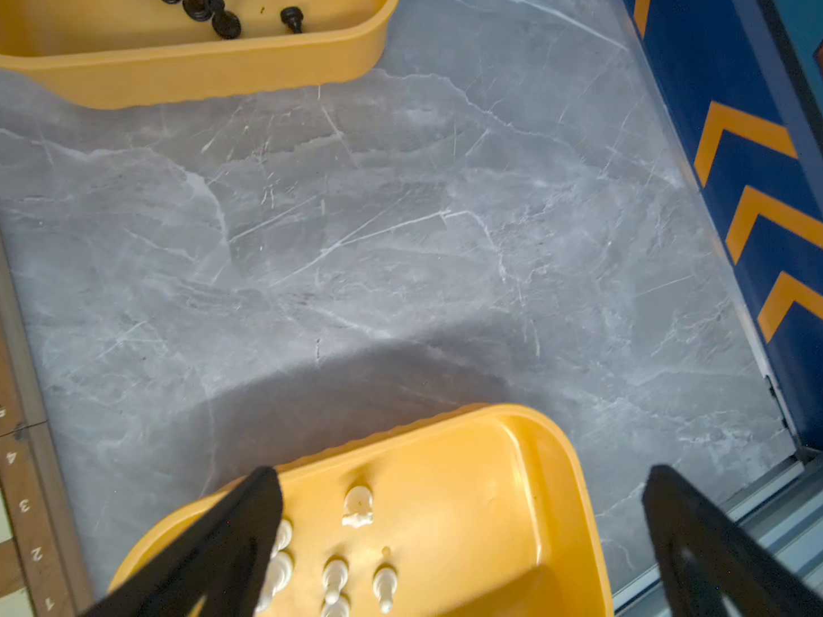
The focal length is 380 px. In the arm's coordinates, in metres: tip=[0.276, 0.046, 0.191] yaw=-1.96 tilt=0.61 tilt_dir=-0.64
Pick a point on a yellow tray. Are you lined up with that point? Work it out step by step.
Yellow tray: at (548, 497)
Going straight down, the gripper lands at: (412, 376)
Gap right in the image ≈ 0.093 m
Gap up in the image ≈ -0.076 m
Image right, in the arm's axes = (cos(yaw), sin(yaw)) = (cos(-1.96), sin(-1.96)) = (-0.379, -0.925)
Image up, in the arm's axes = (-sin(yaw), cos(yaw)) = (0.925, -0.379)
Move = gap right * image right + gap up * image up = 0.093 * (-0.379, -0.925) + (-0.076) * (0.925, -0.379) = (-0.106, -0.057) m
Goal = tip + move = (0.276, 0.046) + (-0.106, -0.057) = (0.170, -0.011) m
Length of the move = sqrt((-0.106)^2 + (-0.057)^2) = 0.120 m
Lined up (within 0.02 m)? 0.120 >= 0.02, so no
